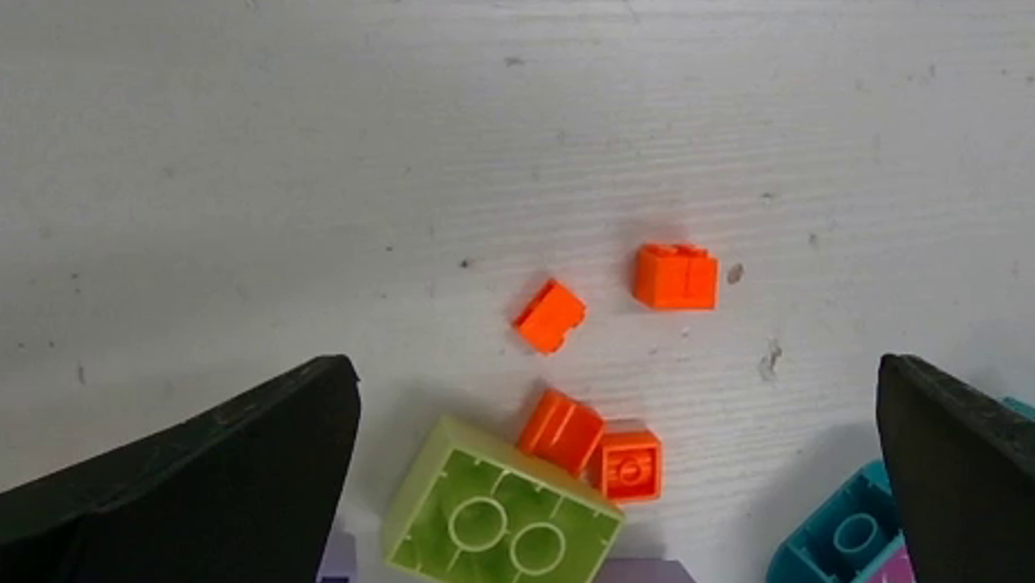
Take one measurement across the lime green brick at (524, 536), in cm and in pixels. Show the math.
Actual size ≈ 5.1 cm
Edge pixels: (403, 480), (598, 571)
Apparent size = sqrt((598 - 403)^2 + (571 - 480)^2) = 215 px
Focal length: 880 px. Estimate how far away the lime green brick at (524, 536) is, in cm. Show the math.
Depth = focal length * actual size / apparent size = 880 * 5.1 / 215 = 20.9 cm
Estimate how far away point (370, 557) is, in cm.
21.4
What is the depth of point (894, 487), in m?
0.141
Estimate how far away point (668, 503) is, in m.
0.238
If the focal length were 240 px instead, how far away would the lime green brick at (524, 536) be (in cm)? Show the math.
Depth = focal length * actual size / apparent size = 240 * 5.1 / 215 = 5.7 cm
